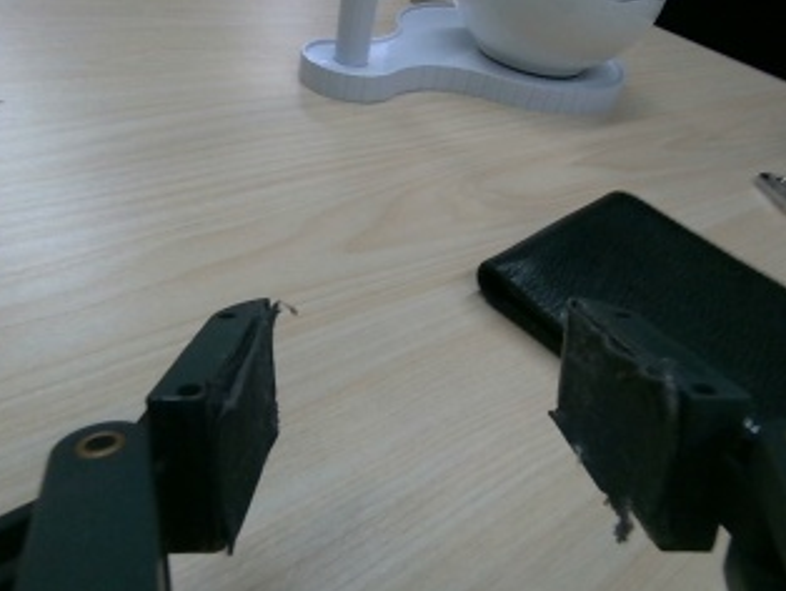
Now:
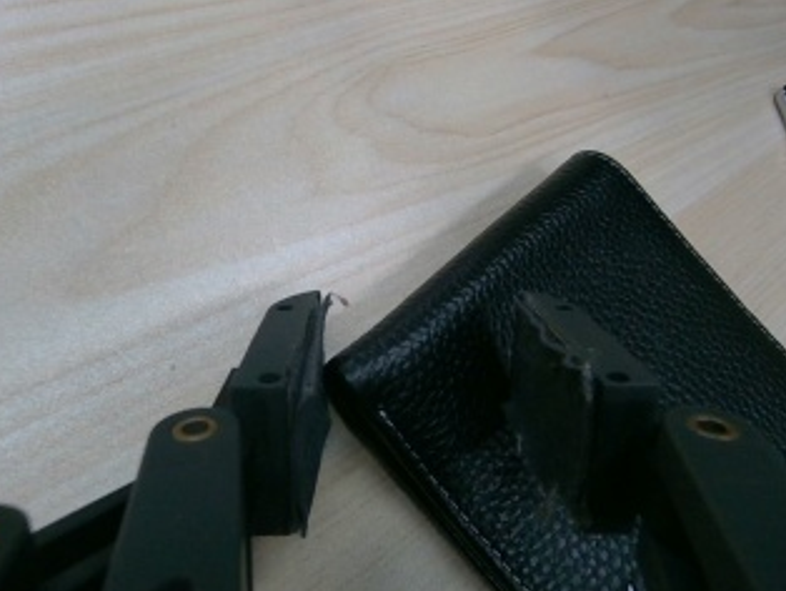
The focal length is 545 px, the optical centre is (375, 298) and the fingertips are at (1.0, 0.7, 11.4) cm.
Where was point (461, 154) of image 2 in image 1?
[532, 208]
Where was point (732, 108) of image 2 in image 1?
[721, 187]
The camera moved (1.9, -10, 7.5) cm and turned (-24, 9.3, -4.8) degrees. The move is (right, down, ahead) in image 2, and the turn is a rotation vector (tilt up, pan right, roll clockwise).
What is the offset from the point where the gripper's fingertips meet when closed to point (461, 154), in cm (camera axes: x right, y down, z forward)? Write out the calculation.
In image 1: (532, 208)
Lens distortion: small
With the camera's turn undone = (532, 208) rotated by (24, -9.3, 4.8) degrees = (475, -39)
Parallax in y = -39 - 154 = -193 px
Pixels from centre = -39 - 298 = -337 px
Depth = (focal length × move down - pixels from centre × move ahead) / parallax = (545 × (-10) - (-337) × 7.5) / (-193) = (-5450 - (-2527.5)) / (-193) = -2922.5 / (-193) = 15.1 cm
Right of the camera = (x - centre x) × depth / focal length = (461 - 375) × 15.1 / 545 = 2.4 cm
Down from the camera = (y - centre y) × depth / focal length = (154 - 298) × 15.1 / 545 = -4.0 cm
From the fingertips = (right, down, depth) - fingertips = (2.4, -4.0, 15.1) - (1.0, 0.7, 11.4) = (1.4, -4.7, 3.7) cm
Between the fingers? no
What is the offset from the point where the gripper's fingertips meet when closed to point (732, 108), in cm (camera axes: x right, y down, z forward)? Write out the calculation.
In image 1: (721, 187)
Lens distortion: small
With the camera's turn undone = (721, 187) rotated by (24, -9.3, 4.8) degrees = (673, -34)
Parallax in y = -34 - 108 = -142 px
Pixels from centre = -34 - 298 = -332 px
Depth = (focal length × move down - pixels from centre × move ahead) / parallax = (545 × (-10) - (-332) × 7.5) / (-142) = (-5450 - (-2490)) / (-142) = -2960 / (-142) = 20.8 cm
Right of the camera ≈ 13.8 cm
Down from the camera ≈ -7.3 cm
From the fingertips = (right, down, depth) - fingertips = (13.8, -7.3, 20.8) - (1.0, 0.7, 11.4) = (12.8, -8.0, 9.4) cm
Between the fingers? no
